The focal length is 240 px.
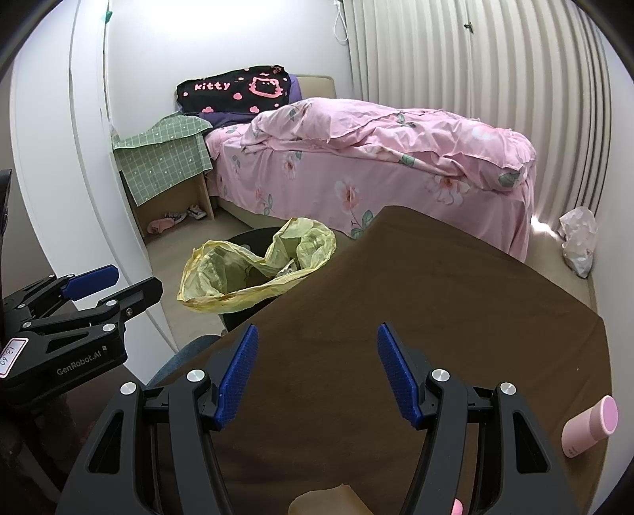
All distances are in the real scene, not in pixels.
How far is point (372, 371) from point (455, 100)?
7.910 ft

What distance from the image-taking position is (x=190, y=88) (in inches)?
51.85

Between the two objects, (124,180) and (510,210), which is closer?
(510,210)

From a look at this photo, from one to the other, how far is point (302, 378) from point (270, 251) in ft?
0.88

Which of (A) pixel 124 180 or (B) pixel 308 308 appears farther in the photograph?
(A) pixel 124 180

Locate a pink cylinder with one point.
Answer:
(590, 428)

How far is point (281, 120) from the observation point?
0.82 meters

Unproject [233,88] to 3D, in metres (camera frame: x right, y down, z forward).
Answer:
(-0.667, -1.413, 1.492)

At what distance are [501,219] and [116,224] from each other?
1.14 metres

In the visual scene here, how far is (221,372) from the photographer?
79 millimetres

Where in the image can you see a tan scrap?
[329,501]

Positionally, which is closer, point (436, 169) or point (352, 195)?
point (436, 169)

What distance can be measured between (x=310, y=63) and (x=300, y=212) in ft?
6.81

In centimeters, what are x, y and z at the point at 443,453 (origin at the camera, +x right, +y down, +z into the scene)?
(3.2, 4.8, 4.3)

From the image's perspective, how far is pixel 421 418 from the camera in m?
0.06

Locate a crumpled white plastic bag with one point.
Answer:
(578, 242)

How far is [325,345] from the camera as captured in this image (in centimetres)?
23.8

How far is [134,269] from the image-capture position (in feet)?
2.31

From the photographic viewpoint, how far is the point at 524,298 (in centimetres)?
27.8

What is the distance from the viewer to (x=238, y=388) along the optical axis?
0.08m
